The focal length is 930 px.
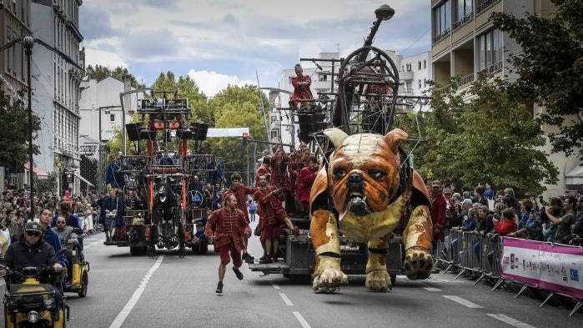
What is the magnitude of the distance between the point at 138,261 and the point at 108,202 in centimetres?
509

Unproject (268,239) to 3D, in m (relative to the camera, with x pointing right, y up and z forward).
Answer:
(-0.50, -1.61, 20.02)

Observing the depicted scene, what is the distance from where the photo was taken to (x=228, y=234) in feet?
57.1

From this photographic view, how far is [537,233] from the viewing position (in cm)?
1814

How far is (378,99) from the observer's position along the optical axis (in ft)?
56.9

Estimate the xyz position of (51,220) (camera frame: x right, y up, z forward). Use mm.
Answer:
(-3840, -907, 14930)

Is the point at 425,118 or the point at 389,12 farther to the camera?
the point at 425,118

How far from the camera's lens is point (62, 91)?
70.6m

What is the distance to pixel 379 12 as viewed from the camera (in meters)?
15.6

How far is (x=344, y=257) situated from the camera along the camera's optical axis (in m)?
18.2

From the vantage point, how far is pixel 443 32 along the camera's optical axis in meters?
51.0

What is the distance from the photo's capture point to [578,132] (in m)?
17.7

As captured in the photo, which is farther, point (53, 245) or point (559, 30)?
point (559, 30)

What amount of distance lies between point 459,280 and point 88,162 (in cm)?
4610

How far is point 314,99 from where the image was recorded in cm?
2055

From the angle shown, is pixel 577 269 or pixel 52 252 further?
pixel 577 269

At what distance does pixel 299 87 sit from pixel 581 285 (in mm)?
10508

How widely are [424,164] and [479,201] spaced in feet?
44.8

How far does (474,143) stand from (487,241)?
1152 centimetres

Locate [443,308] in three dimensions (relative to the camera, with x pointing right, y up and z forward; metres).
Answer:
(2.45, -2.33, 15.09)

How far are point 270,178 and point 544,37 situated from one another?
6972 mm

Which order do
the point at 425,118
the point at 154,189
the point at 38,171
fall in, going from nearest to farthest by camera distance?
the point at 154,189 → the point at 425,118 → the point at 38,171

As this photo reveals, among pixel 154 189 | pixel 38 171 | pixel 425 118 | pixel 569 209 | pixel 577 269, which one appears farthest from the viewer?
pixel 38 171
